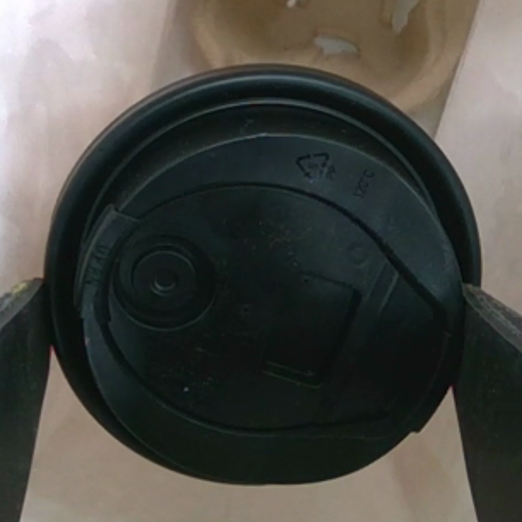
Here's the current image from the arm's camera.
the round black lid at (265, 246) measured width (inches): 3.2
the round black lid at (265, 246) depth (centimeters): 13.1
